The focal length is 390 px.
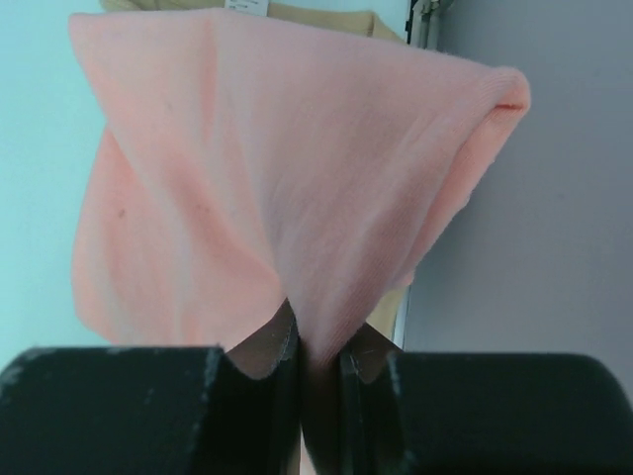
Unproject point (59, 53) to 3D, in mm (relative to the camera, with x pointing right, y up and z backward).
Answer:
(-185, 131, -270)

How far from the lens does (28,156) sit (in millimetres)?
282

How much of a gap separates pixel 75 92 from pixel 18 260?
0.138 metres

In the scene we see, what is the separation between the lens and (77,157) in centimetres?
28.6

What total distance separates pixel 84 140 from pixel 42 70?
5.2 centimetres

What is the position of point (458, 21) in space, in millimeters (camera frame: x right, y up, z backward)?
(104, 166, -290)

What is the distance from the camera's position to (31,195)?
0.945 feet

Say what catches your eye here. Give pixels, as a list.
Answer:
- salmon-pink t-shirt [246, 179]

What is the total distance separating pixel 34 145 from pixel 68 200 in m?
0.044

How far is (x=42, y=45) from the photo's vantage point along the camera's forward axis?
26.7 centimetres

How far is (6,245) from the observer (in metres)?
0.295

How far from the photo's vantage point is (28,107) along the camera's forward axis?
0.902 ft

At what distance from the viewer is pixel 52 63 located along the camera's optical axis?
0.271 m

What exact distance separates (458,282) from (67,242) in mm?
303

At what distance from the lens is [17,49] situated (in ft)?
0.874
